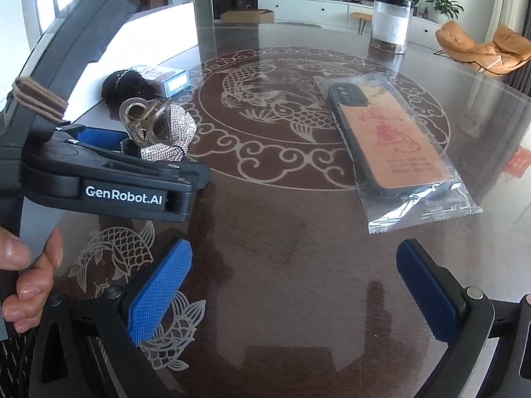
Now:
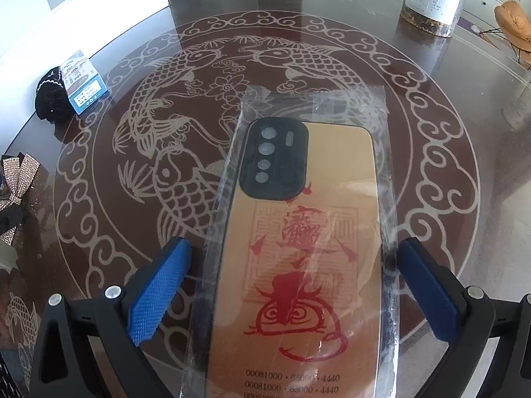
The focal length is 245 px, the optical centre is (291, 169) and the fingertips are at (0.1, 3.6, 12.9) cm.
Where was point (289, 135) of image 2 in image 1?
[350, 88]
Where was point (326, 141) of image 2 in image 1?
[368, 90]
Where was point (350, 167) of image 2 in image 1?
[384, 97]
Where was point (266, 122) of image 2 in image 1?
[337, 85]
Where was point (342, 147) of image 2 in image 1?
[376, 91]
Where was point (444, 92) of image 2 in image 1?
[409, 78]
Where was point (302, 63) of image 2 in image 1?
[329, 69]
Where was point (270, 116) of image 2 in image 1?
[334, 84]
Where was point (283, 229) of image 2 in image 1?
[369, 114]
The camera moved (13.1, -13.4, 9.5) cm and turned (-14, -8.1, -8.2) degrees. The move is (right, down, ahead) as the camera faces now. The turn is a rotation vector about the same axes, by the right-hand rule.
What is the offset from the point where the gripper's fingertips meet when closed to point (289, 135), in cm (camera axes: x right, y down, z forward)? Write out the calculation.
In image 1: (350, 88)
Lens distortion: small
Corrected for the turn = (350, 88) rotated by (14, 8.1, 8.2) degrees = (416, 22)
Parallax in x = 416 - 289 = 127 px
Pixels from centre = 416 - 291 = 125 px
Depth = (focal length × move right - pixels from centre × move ahead) / parallax = (245 × 13.1 - 125 × 9.5) / 127 = (3209.5 - 1187.5) / 127 = 2022 / 127 = 15.9 cm
Right of the camera = (x - centre x) × depth / focal length = (289 - 291) × 15.9 / 245 = -0.1 cm
Down from the camera = (y - centre y) × depth / focal length = (135 - 169) × 15.9 / 245 = -2.2 cm
From the fingertips = (right, down, depth) - fingertips = (-0.1, -2.2, 15.9) - (0.1, 3.6, 12.9) = (-0.2, -5.8, 3.0) cm
Between the fingers? no
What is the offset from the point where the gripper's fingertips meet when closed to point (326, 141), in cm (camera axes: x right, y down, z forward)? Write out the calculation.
In image 1: (368, 90)
Lens distortion: too large to triangulate
Estimated depth ≈ 14.8 cm
Right of the camera = (x - centre x) × depth / focal length = (326 - 291) × 14.8 / 245 = 2.1 cm
Down from the camera = (y - centre y) × depth / focal length = (141 - 169) × 14.8 / 245 = -1.7 cm
From the fingertips = (right, down, depth) - fingertips = (2.1, -1.7, 14.8) - (0.1, 3.6, 12.9) = (2.0, -5.3, 1.9) cm
Between the fingers? no
